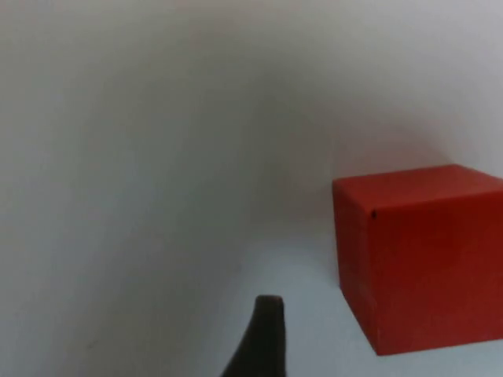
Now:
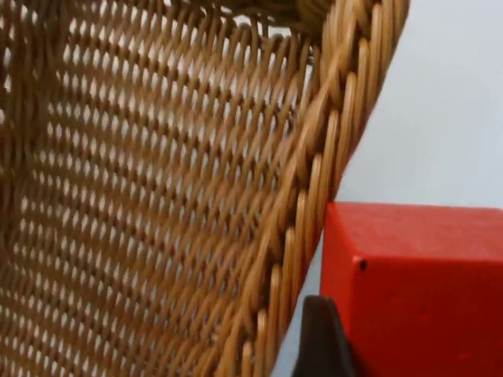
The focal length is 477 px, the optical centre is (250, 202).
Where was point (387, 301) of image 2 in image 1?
moved
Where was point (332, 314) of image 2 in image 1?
on the gripper
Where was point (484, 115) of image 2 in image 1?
out of view
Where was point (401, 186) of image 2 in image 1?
out of view
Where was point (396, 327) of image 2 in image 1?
moved
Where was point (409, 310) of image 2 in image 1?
moved
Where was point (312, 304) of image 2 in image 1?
on the gripper
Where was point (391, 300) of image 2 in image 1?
moved
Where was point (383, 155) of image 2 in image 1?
out of view
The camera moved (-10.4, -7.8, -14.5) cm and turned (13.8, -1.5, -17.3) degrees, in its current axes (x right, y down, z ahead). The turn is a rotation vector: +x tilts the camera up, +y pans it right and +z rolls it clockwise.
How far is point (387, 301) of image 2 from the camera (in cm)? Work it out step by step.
Match in image 1: it moved, so can't triangulate
Depth ≈ 9.6 cm
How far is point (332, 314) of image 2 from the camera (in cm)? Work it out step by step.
Match in image 1: it moves with the camera, so can't triangulate
Depth ≈ 10.5 cm
